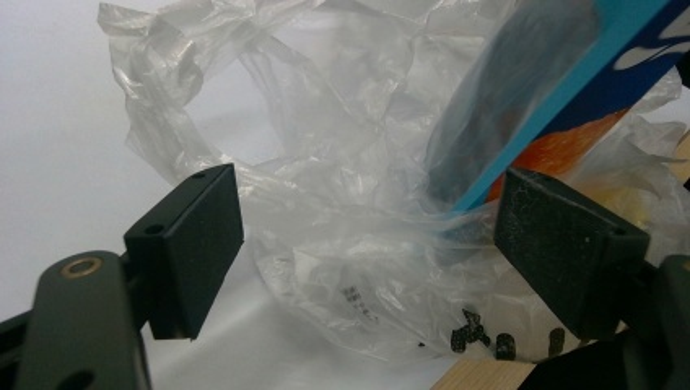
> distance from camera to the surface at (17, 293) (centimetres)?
15.5
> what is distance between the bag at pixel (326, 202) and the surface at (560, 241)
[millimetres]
131
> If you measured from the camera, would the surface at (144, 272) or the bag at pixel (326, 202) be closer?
surface at (144, 272)
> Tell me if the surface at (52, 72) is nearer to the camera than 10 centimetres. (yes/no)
no
